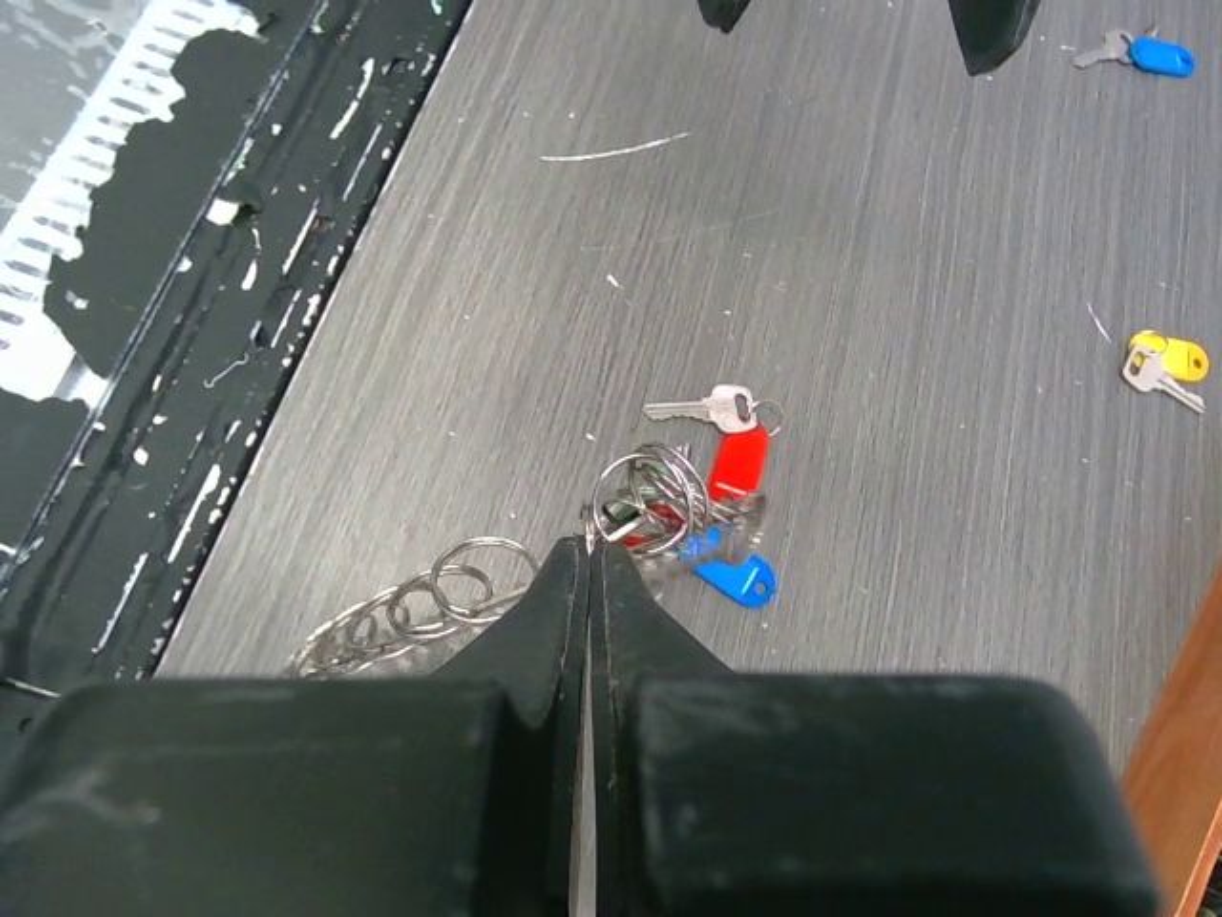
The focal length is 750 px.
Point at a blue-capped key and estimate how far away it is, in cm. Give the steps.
Position in the image: (749, 583)
Edges: (725, 595), (751, 555)
Size in the image = sqrt((751 - 725)**2 + (595 - 555)**2) = 48 px
Real size ~ 2.2 cm
Distance = focal length * real size / size in the image = 750 * 2.2 / 48 = 34.4 cm
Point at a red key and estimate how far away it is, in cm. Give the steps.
Position in the image: (739, 463)
Edges: (728, 498), (751, 430)
Size in the image = sqrt((751 - 728)**2 + (498 - 430)**2) = 72 px
Real size ~ 3.4 cm
Distance = focal length * real size / size in the image = 750 * 3.4 / 72 = 35.4 cm
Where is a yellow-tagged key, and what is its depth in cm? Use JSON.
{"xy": [1186, 362], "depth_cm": 40.8}
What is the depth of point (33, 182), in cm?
31.5
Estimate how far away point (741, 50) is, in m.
0.411
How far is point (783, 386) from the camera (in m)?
0.361
